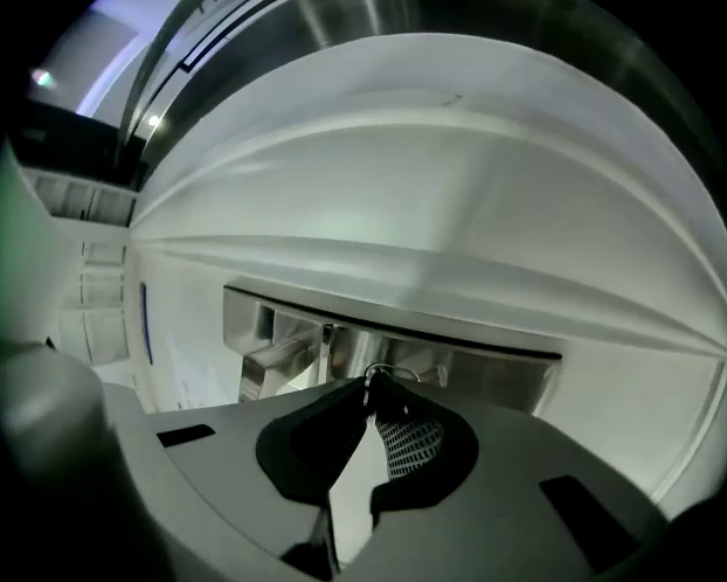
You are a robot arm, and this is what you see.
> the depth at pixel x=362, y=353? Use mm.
Approx. 123mm.
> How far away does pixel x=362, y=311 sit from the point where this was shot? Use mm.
Approx. 131mm.
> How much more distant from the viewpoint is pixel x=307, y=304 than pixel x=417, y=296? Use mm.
Approx. 49mm.
